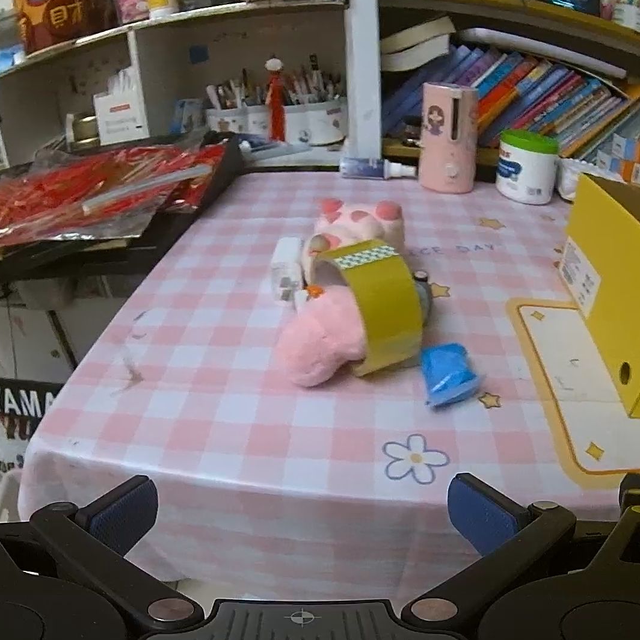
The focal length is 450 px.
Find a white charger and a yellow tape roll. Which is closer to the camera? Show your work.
White charger: at (286, 268), depth ~ 37.3 cm
Yellow tape roll: at (384, 310), depth ~ 27.8 cm
Compare the depths: 27.8 < 37.3
Closer: yellow tape roll
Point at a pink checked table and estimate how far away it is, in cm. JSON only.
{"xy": [243, 424], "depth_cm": 29.6}
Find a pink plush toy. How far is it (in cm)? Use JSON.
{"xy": [333, 340], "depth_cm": 29.6}
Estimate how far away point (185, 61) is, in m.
0.813
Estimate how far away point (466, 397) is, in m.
0.300
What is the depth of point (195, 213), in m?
0.564
